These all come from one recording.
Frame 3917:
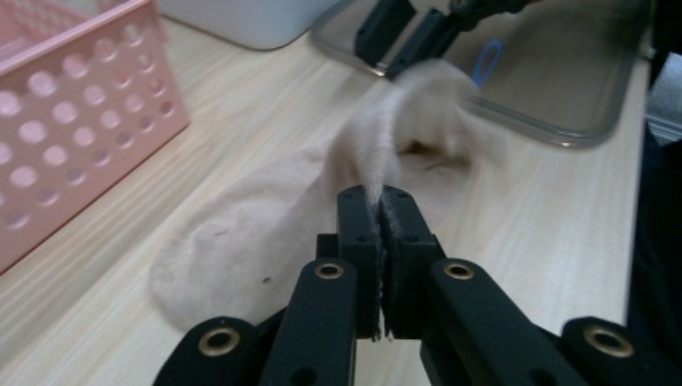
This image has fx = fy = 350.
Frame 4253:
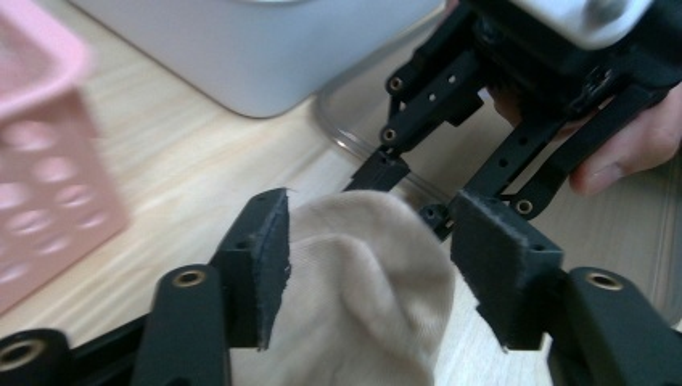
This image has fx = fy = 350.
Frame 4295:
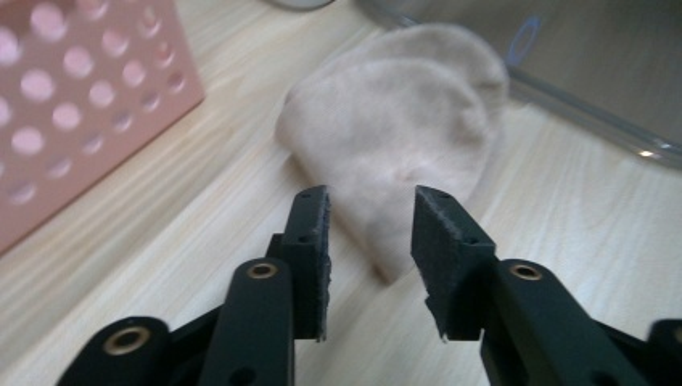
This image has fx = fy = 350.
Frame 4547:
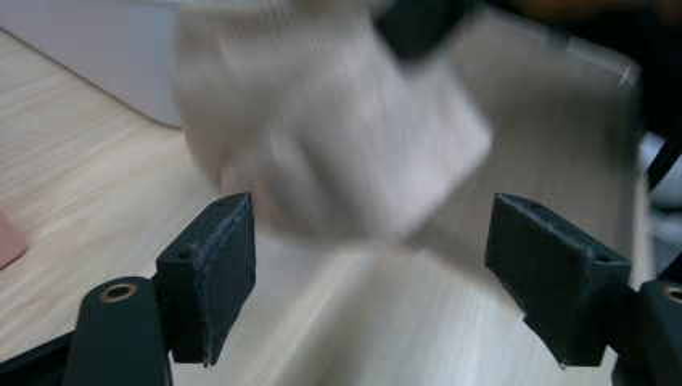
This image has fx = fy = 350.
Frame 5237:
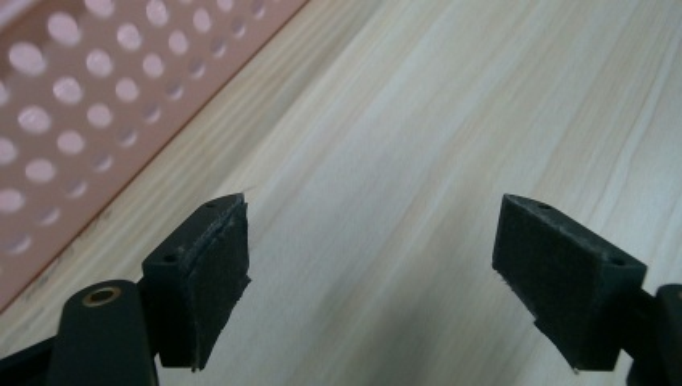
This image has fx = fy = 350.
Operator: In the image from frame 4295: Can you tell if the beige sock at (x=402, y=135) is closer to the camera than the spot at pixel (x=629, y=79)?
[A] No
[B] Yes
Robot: [B]
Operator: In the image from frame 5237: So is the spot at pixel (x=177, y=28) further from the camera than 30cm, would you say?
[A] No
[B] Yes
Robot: [A]
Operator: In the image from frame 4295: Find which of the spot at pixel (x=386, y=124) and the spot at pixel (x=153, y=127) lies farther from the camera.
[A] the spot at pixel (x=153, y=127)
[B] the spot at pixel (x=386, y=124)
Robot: [A]
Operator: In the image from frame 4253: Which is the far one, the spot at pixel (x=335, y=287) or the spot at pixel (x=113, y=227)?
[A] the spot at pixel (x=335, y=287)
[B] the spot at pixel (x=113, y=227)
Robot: [B]
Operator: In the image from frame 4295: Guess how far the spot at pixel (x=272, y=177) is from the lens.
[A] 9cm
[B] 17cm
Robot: [B]
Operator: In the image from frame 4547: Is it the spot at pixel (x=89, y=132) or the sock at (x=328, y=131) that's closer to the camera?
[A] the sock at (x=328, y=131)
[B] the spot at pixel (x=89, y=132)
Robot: [A]
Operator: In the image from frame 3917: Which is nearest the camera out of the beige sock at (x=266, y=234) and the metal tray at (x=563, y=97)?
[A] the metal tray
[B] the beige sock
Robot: [B]
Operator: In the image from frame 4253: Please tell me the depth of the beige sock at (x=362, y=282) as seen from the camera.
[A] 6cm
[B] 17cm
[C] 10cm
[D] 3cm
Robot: [C]
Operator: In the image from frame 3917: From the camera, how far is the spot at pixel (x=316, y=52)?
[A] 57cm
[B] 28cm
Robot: [B]
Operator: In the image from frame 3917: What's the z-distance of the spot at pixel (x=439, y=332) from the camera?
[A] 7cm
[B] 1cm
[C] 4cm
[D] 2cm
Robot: [A]
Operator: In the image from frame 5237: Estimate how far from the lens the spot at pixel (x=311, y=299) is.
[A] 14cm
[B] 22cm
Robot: [A]
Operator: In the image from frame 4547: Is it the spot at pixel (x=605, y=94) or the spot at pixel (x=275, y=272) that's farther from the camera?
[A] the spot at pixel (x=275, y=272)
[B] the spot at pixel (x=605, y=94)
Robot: [B]
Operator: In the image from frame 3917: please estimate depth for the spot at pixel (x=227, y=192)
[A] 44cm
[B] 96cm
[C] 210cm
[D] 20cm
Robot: [D]
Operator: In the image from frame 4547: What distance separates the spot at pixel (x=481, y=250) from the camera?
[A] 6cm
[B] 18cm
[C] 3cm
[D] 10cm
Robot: [B]
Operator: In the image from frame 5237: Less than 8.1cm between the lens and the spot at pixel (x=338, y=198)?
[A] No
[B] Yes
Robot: [A]
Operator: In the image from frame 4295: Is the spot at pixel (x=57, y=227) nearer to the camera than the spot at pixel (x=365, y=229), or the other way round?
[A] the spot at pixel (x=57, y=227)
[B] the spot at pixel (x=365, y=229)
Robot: [B]
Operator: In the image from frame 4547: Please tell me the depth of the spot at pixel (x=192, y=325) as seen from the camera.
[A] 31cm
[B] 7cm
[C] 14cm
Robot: [B]
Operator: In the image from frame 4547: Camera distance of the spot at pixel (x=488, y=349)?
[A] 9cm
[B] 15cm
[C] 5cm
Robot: [B]
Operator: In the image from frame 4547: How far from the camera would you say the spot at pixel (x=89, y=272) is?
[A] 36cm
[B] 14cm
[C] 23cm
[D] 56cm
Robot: [B]
